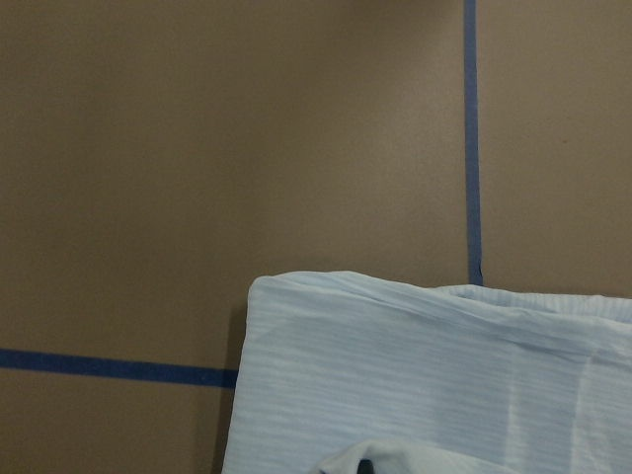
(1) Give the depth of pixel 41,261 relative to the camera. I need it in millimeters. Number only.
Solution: 271
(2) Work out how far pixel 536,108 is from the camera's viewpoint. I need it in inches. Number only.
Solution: 13.8
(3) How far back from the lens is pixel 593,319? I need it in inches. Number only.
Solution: 11.8
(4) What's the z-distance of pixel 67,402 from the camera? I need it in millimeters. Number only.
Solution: 251
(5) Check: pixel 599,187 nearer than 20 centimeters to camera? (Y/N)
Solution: N
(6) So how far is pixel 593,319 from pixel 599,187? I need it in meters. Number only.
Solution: 0.102
